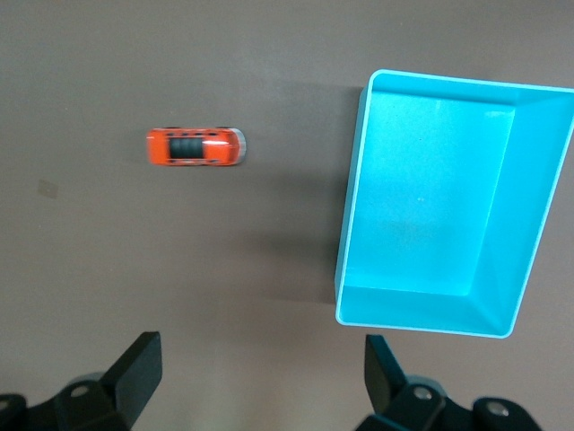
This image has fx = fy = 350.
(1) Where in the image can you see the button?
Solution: This image doesn't seem to have a button in it.
(2) Q: distance between point (238, 159) and the bus @ (195, 147) in mm?
Solution: Roughly 73 millimetres in a straight line.
(3) In this picture, how far from the camera is point (68, 70) in mm?
Solution: Its depth is about 481 millimetres.
(4) What's the z-distance of point (160, 402) from the camera in mm?
Solution: About 616 millimetres from the camera.
